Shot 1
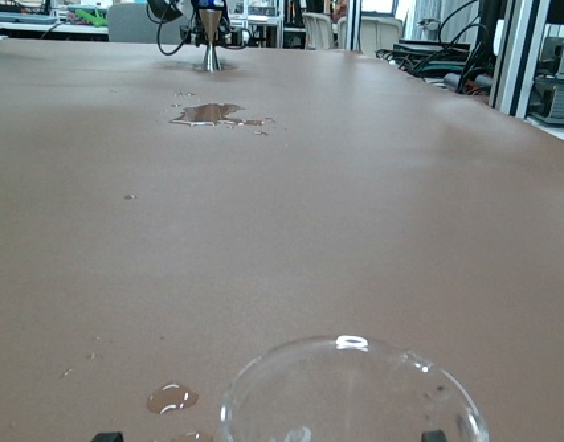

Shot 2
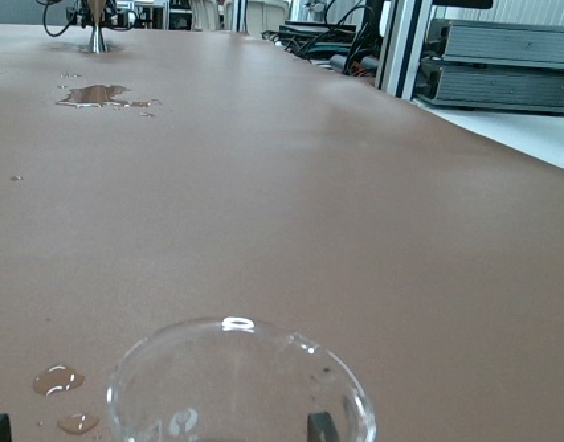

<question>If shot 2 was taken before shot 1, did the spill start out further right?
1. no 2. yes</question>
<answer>1.</answer>
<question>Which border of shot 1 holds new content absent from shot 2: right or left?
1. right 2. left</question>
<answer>2.</answer>
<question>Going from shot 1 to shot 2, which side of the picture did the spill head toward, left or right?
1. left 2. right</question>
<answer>1.</answer>
